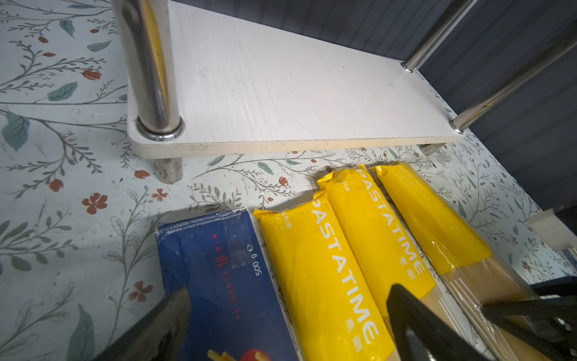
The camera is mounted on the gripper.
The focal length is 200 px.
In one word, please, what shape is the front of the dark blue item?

Rectangular

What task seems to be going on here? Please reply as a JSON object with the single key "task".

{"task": "arranging packages of pasta in a row"}

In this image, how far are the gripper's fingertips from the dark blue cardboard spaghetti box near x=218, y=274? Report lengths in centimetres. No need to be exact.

7

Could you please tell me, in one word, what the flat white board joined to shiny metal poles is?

Shelf

